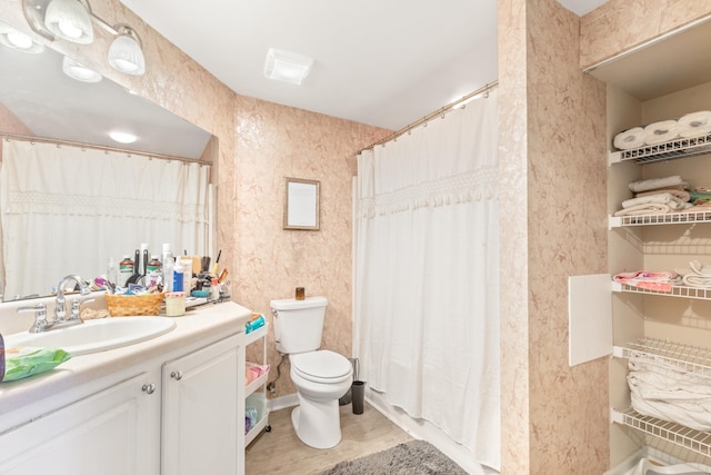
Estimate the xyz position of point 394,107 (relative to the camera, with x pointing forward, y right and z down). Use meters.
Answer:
(2.47, 0.30, -1.00)

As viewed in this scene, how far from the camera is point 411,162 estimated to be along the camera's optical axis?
2201 mm

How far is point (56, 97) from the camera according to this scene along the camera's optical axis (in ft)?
4.13

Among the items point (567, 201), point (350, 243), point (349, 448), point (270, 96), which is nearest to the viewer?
point (567, 201)

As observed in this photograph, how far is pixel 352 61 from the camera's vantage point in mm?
1902

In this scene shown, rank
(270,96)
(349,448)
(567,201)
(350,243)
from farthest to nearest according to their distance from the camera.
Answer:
(350,243)
(270,96)
(349,448)
(567,201)

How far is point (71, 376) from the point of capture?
0.75m

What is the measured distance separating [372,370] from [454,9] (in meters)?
2.35

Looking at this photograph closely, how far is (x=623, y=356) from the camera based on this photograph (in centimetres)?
157

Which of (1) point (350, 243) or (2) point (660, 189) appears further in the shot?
(1) point (350, 243)

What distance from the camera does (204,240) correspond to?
1.94 m

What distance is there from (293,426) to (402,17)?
252 centimetres

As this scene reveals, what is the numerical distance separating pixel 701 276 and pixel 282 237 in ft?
7.68

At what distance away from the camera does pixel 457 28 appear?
1589 mm

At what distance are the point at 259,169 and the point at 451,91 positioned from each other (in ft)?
4.88

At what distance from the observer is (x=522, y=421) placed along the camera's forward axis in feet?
4.21

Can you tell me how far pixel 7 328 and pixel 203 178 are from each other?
1.12 m

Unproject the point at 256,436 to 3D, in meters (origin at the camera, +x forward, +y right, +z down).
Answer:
(2.04, -0.63, 1.27)

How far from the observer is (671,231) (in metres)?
1.68

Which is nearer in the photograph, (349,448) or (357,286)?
(349,448)

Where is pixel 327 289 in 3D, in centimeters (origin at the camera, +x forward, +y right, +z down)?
(265, -24, 43)

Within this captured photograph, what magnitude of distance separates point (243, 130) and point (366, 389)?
87.8 inches

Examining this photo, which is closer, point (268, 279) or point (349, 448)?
point (349, 448)
